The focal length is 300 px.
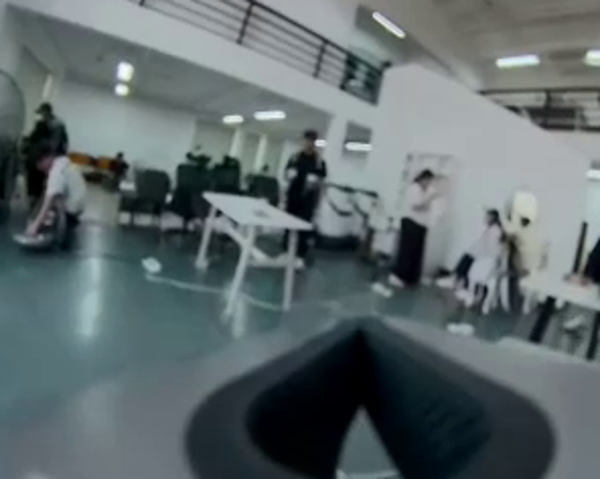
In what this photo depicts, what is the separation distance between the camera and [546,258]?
3.064 metres

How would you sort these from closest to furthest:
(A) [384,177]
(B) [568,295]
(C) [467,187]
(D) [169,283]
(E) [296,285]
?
1. (B) [568,295]
2. (D) [169,283]
3. (E) [296,285]
4. (C) [467,187]
5. (A) [384,177]

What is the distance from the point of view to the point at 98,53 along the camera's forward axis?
3882 millimetres

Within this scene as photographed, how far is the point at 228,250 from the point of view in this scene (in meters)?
3.764

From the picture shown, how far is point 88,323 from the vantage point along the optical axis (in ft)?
5.632

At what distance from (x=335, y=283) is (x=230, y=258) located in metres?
1.194

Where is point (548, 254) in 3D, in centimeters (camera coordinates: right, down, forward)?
(302.5, 32.9, 307.5)

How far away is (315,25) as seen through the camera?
438.4cm

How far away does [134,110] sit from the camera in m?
6.967

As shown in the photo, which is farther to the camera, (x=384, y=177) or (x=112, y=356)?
(x=384, y=177)

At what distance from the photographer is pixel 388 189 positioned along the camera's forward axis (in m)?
5.018

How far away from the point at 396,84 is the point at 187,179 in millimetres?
4034

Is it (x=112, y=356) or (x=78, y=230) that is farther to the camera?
(x=78, y=230)

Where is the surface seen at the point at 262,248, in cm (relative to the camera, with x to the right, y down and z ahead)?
(-51.3, 12.9, 426.5)

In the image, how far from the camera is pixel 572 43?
14.820 ft

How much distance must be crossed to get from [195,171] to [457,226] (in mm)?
3625

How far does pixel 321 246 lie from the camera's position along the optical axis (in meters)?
4.760

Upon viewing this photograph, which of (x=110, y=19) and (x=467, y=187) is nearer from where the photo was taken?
(x=110, y=19)

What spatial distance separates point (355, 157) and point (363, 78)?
2323mm

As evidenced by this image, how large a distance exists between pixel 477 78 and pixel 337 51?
17.282ft

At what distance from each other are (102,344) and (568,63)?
1026.6cm

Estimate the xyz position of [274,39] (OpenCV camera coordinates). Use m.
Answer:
(-0.496, -3.071, 4.131)

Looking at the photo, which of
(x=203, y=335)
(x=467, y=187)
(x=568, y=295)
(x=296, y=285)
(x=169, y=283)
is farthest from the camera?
(x=467, y=187)
